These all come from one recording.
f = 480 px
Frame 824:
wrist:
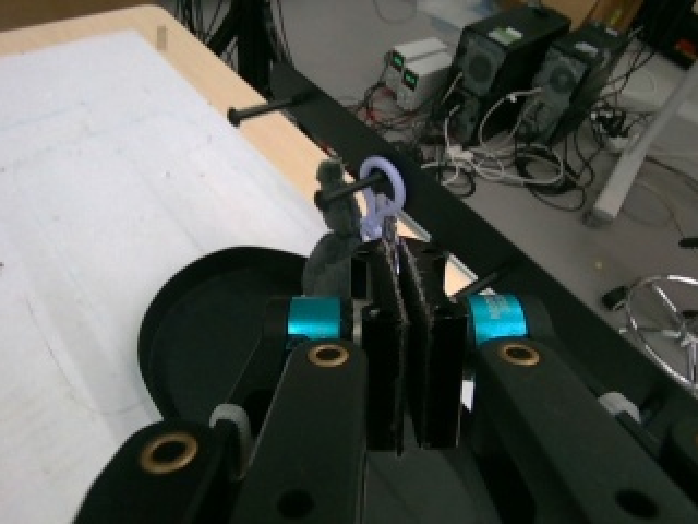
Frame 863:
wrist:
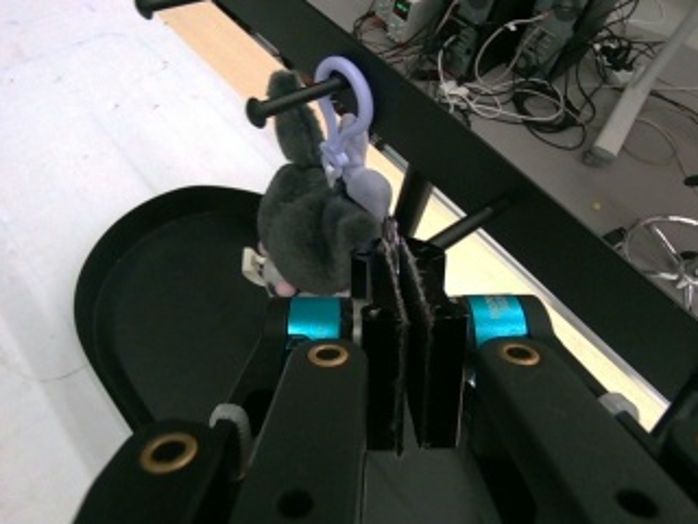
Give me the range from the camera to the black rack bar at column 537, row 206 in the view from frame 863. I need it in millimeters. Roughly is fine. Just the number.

128

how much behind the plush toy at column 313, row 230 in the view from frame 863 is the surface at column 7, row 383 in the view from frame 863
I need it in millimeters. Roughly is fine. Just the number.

70

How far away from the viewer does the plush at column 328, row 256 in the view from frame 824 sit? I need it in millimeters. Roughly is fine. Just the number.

253

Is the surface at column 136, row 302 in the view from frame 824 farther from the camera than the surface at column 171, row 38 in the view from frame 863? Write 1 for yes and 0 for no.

0

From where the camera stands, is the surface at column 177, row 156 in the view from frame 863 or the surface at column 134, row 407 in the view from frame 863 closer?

surface at column 134, row 407 in the view from frame 863

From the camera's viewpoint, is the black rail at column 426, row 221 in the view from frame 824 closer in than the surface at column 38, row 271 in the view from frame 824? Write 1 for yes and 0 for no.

1

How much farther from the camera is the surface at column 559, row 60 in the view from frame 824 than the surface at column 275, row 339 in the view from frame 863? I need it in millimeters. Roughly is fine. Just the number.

1368

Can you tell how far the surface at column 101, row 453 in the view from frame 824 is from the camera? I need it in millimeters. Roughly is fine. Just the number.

291

